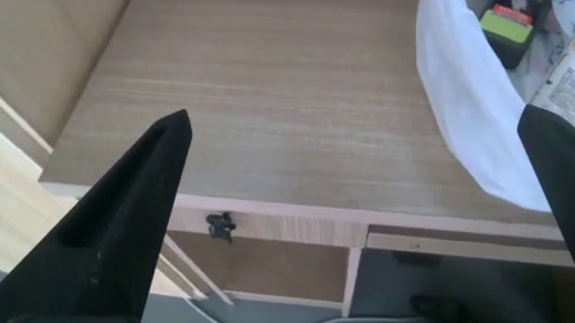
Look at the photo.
Operator: how far away is the bag near <466, 95> from the camera in this shot
[cm] Tell me briefly.
Robot: The estimated depth of the bag near <466, 95> from the camera is 33.3 centimetres.
Operator: Can you estimate how far the spot at pixel <471, 295> is from the bag near <466, 95>, in cm? Tell me briefly.
Robot: distance from the bag near <466, 95> to the spot at pixel <471, 295> is roughly 84.9 centimetres
Operator: Say the depth of the spot at pixel <392, 309>. [cm] Tell me briefly.
Robot: From the lens, the spot at pixel <392, 309> is about 102.4 centimetres away.
